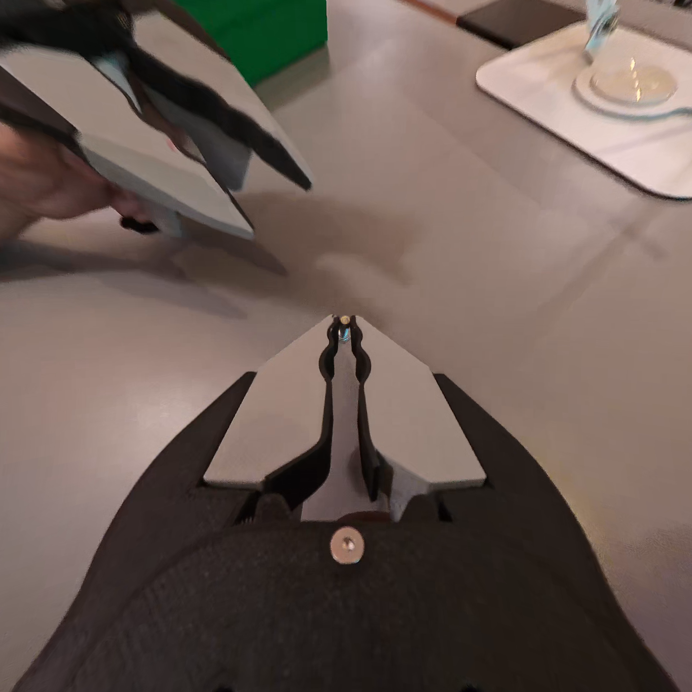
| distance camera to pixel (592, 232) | 20.0 cm |
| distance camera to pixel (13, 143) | 13.6 cm |
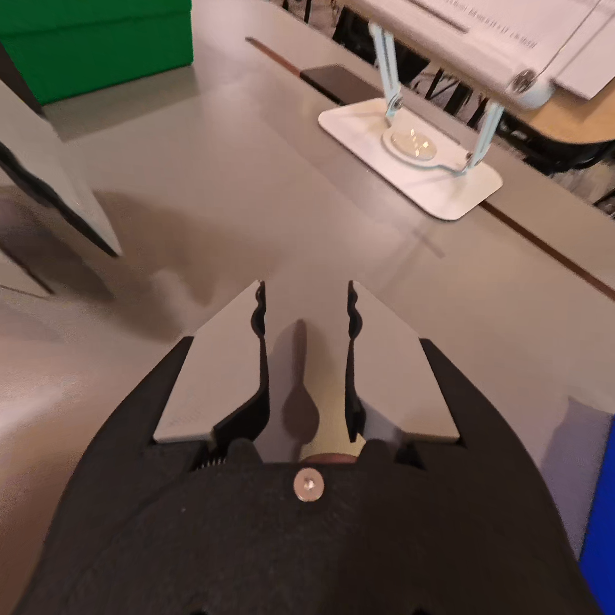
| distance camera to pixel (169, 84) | 31.5 cm |
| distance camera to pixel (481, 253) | 27.3 cm |
